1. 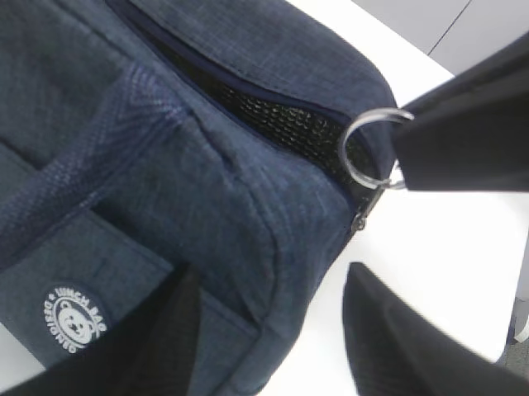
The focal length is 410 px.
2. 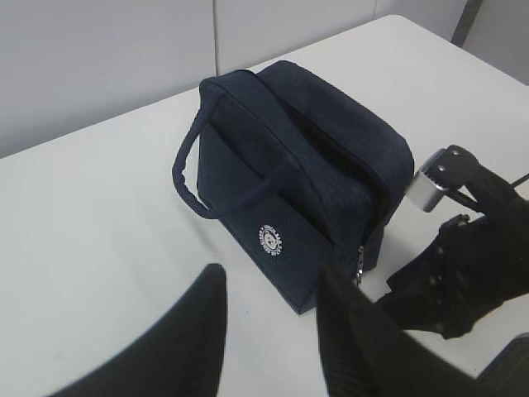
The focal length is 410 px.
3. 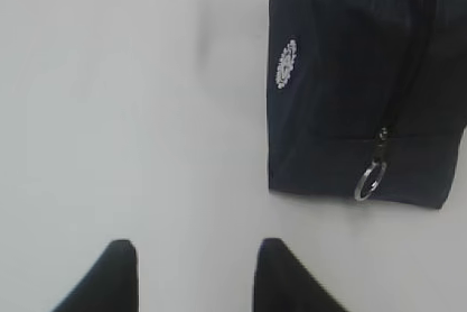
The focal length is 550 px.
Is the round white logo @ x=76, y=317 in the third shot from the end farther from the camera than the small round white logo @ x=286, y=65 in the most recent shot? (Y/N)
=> N.
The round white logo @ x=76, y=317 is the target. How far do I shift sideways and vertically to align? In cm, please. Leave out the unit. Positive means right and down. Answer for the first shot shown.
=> [-8.0, 3.5]
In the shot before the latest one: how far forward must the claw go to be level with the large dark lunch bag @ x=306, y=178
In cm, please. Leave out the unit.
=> 21.3
